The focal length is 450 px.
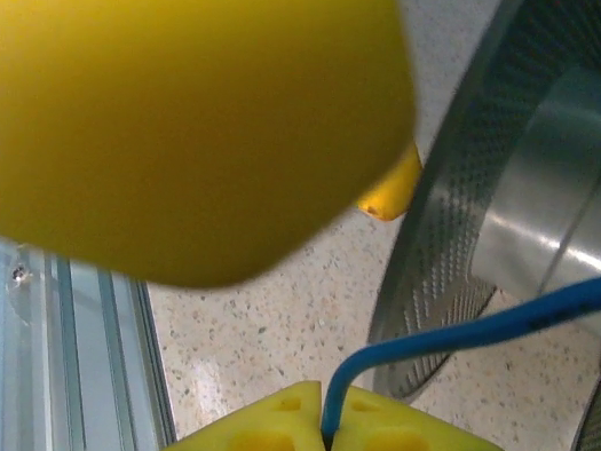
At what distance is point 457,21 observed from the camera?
0.377 meters

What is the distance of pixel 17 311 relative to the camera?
12.56 inches

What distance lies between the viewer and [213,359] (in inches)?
10.31

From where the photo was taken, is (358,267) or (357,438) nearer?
(357,438)

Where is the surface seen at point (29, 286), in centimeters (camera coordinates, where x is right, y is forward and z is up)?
(-19.5, 32.9, -4.4)

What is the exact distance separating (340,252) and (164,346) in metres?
0.123

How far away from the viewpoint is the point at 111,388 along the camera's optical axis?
0.882 feet

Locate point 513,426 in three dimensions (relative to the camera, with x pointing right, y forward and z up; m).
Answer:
(0.101, 0.203, -0.096)

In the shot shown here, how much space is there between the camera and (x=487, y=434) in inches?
8.05

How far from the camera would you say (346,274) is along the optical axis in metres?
0.271

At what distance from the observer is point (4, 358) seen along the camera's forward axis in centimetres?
30.0

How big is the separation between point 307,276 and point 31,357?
7.39 inches

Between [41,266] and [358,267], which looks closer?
[358,267]

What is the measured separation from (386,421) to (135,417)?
0.226 meters

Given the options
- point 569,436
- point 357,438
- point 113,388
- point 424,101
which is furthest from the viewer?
point 424,101

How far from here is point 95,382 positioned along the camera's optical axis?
10.76 inches

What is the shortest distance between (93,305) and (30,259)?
3.10 inches

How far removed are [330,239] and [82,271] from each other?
0.589 feet

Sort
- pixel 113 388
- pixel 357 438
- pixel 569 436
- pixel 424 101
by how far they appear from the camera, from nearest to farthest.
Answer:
pixel 357 438, pixel 569 436, pixel 113 388, pixel 424 101

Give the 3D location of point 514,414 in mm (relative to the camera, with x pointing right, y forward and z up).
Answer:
(103, 206, -91)

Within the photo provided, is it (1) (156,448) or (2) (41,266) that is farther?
(2) (41,266)

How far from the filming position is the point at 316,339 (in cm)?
25.3
